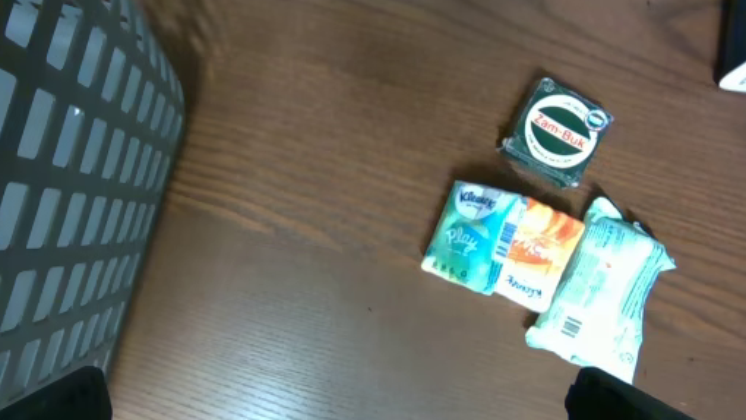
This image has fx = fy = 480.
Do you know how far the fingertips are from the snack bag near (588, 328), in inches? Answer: 12.5
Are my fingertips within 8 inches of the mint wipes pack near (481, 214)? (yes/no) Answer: No
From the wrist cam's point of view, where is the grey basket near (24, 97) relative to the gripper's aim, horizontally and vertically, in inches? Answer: 4.4 to the left, then 1.6 up
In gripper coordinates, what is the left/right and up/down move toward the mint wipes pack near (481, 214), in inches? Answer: 4.2 to the right, then 2.7 down
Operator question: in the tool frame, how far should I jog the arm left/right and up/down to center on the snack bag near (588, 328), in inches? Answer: 7.4 to the right, then 5.8 down
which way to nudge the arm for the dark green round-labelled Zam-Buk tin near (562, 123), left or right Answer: right
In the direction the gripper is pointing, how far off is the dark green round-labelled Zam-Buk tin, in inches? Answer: 11.3
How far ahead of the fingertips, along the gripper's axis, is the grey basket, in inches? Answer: 4.0
